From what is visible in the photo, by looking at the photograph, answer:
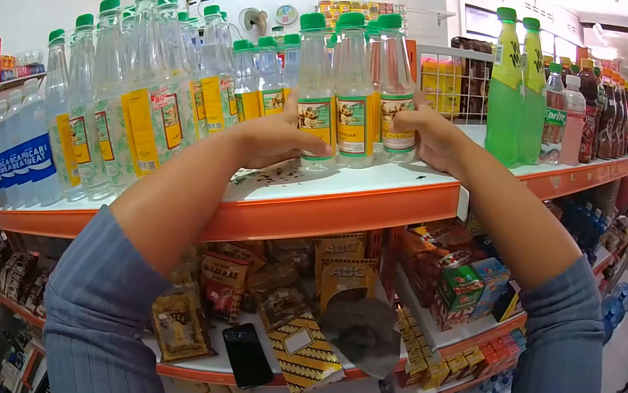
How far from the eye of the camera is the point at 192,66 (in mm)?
404

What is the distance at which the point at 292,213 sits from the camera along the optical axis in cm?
26.7

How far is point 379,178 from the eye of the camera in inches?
11.58

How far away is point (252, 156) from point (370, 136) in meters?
0.14

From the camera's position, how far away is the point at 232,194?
0.28 metres

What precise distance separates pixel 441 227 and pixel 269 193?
1.884 feet

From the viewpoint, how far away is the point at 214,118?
1.416ft

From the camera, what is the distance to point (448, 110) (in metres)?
0.57

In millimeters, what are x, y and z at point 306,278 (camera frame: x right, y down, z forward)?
(-21, 210, 658)

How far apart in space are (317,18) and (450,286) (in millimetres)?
513

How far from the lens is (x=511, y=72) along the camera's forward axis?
9.57 inches

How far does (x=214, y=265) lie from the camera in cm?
60.4

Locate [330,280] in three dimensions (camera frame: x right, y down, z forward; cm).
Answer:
(3.8, 19.8, 60.4)

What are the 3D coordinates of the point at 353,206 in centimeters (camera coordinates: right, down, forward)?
(4.1, 1.0, 27.3)

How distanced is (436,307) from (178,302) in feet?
1.89

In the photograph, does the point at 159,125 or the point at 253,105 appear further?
the point at 253,105

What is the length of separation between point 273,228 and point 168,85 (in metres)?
0.20

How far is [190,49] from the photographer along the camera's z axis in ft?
1.27

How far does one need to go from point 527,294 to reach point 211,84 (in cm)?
54.8
